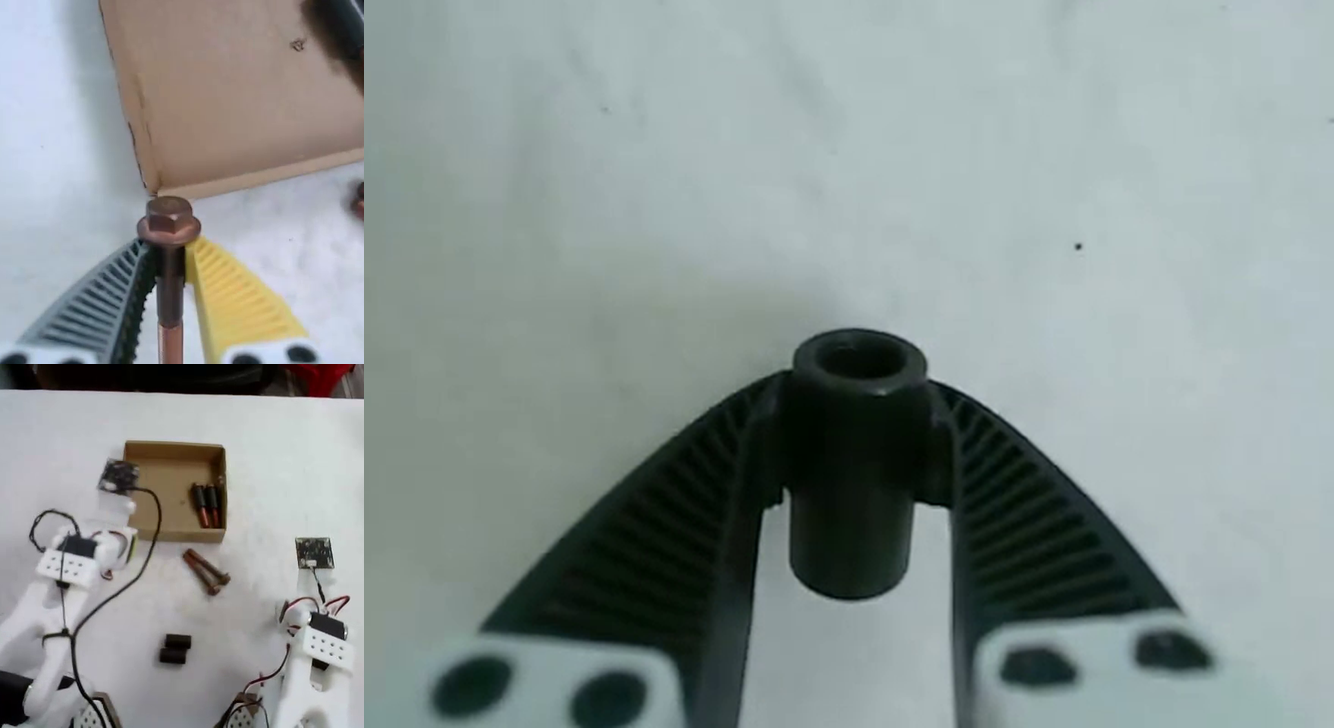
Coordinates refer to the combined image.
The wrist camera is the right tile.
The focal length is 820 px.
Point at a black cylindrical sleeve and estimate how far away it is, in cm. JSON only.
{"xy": [858, 482], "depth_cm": 12.1}
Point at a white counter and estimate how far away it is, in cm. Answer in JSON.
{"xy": [1120, 71], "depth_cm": 15.4}
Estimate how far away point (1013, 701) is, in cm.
7.5
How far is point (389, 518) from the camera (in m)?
0.139
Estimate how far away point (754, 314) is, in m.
0.147
